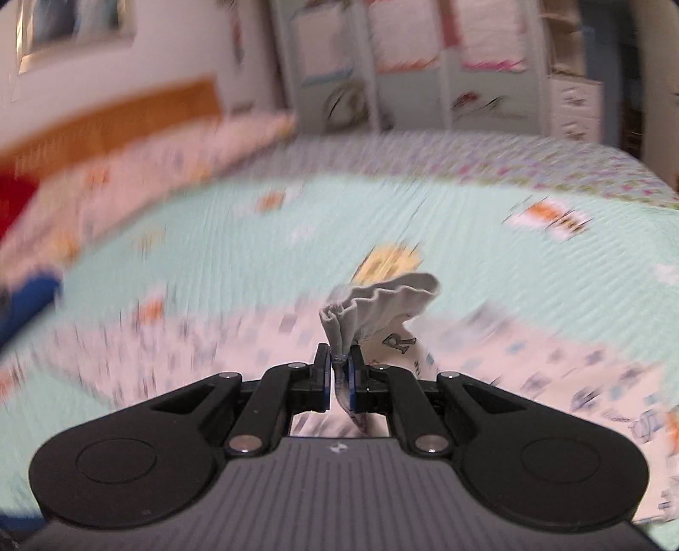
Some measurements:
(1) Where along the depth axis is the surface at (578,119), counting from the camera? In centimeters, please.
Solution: ~147.7 cm.
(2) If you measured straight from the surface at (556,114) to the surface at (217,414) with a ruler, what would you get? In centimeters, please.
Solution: ~236.6 cm.
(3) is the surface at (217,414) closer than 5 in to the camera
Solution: Yes.
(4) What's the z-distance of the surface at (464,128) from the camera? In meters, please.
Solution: ~1.925 m.
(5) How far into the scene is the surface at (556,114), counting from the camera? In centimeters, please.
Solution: ~154.6 cm.
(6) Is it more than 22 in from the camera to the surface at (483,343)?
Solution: No.
